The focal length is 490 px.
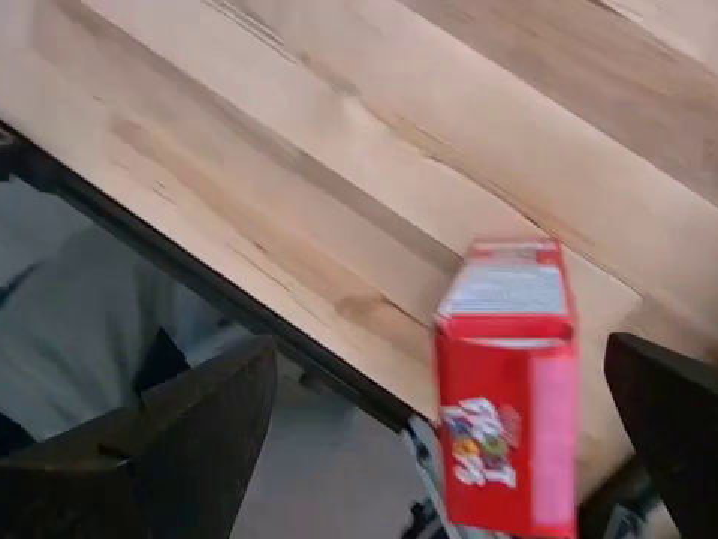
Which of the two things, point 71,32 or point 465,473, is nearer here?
point 465,473

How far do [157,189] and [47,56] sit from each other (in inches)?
4.06

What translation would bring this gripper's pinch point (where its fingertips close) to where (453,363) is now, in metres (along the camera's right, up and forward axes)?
(0.008, -0.009, 0.035)

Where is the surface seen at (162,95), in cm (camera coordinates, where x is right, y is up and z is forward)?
(-11.3, 10.1, 29.1)

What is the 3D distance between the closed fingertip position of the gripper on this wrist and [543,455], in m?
0.059

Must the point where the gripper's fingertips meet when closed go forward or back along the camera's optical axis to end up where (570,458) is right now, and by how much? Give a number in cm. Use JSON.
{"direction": "forward", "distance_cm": 3.2}

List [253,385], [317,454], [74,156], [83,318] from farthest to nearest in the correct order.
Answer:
[83,318] → [317,454] → [74,156] → [253,385]

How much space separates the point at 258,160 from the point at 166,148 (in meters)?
0.061

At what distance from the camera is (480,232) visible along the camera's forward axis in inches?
9.87

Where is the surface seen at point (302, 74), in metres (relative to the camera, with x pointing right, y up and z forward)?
(-0.029, 0.103, 0.259)

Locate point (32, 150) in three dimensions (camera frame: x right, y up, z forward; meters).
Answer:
(-0.209, 0.076, 0.329)

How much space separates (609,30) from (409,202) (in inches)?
4.82

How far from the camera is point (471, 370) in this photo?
0.141 meters

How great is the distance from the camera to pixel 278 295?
302 mm

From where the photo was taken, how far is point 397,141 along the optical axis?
0.253 meters

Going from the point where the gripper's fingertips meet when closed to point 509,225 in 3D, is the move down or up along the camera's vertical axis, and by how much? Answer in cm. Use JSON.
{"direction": "up", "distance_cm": 4.2}

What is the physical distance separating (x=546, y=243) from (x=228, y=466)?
18.7 centimetres

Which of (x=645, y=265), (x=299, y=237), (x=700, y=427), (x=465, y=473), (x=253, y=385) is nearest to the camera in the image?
(x=700, y=427)

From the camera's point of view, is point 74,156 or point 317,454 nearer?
point 74,156

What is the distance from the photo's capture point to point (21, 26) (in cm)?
31.0

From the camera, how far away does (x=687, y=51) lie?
0.198 meters

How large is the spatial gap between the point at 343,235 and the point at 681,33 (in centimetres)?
18.8

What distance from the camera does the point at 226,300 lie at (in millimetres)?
315

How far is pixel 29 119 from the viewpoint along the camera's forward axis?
12.88 inches

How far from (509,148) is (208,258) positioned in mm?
192

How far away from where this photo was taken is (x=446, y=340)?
14.3 cm

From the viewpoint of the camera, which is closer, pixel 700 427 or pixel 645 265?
pixel 700 427
